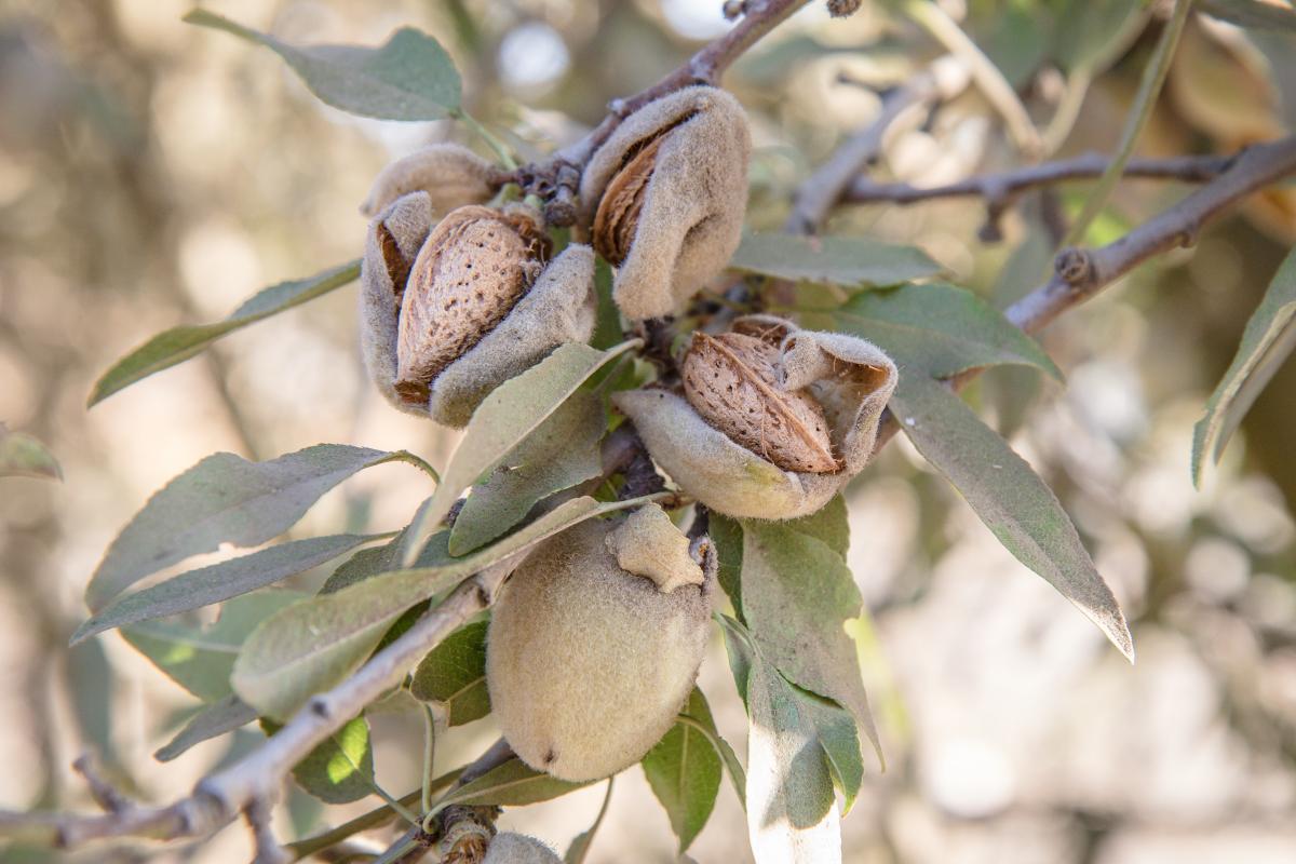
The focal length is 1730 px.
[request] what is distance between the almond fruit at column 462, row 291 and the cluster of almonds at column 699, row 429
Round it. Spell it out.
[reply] Four centimetres
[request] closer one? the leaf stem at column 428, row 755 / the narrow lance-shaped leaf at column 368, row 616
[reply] The narrow lance-shaped leaf
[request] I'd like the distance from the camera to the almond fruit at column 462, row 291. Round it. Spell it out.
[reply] Twenty-five centimetres
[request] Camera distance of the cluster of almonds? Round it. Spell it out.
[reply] Twenty-six centimetres
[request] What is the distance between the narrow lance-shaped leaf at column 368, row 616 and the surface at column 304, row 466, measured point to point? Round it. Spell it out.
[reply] Four centimetres
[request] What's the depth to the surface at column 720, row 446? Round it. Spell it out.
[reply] Twenty-five centimetres
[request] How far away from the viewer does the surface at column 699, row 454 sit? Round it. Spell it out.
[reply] Twenty-five centimetres
